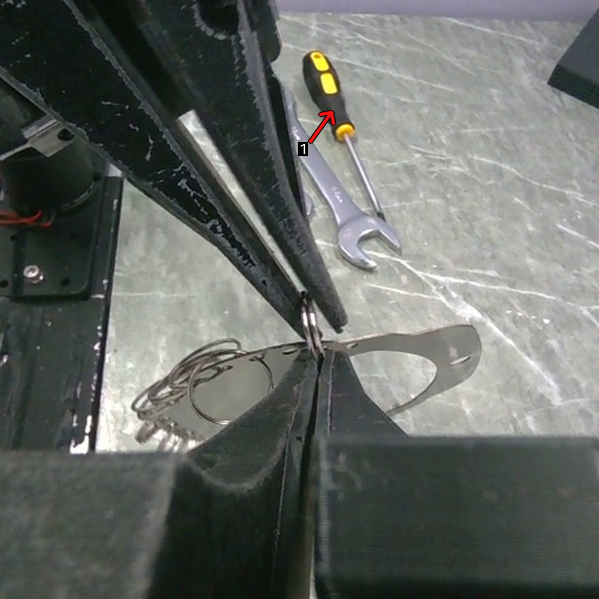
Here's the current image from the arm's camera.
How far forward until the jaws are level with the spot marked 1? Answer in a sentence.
I'd say 363 mm.
